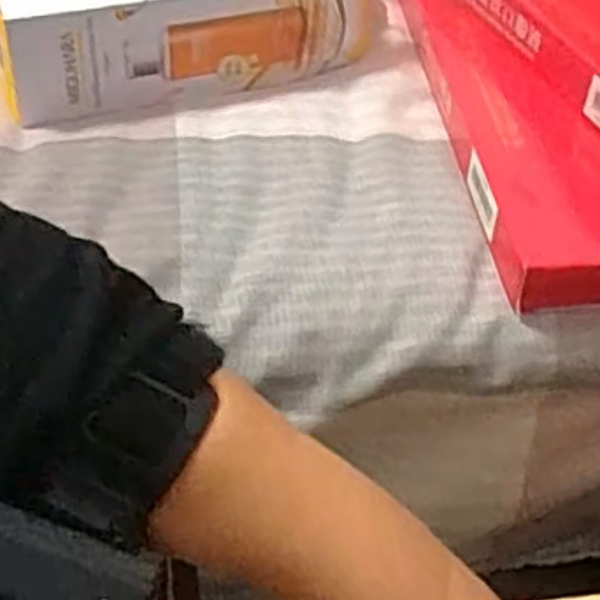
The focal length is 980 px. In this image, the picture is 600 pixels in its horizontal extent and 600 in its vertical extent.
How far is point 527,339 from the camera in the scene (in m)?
0.440

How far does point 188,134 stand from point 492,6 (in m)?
0.182

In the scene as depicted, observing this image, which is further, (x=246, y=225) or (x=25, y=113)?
(x=25, y=113)

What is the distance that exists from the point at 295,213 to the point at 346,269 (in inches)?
1.54

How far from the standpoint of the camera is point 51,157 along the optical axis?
48.5 centimetres

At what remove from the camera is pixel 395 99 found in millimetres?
540

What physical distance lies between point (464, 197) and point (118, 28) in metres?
0.192

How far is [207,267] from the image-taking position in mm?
442

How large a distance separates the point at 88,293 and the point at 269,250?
171 mm

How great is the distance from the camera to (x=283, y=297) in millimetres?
438

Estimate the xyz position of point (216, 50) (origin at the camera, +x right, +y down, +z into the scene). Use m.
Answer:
(-0.044, -0.133, 0.518)

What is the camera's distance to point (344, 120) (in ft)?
1.704

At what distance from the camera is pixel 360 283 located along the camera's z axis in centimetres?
44.5

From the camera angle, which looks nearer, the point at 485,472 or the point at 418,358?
the point at 418,358

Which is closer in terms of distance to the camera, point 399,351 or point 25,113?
point 399,351

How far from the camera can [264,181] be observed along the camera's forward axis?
1.575ft

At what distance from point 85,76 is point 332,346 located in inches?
7.76

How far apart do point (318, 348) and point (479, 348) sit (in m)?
0.071

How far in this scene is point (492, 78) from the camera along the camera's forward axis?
1.779 ft

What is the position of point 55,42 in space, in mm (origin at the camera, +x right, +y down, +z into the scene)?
(-120, -126, 478)

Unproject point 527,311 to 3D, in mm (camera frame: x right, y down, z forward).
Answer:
(101, 5, 438)
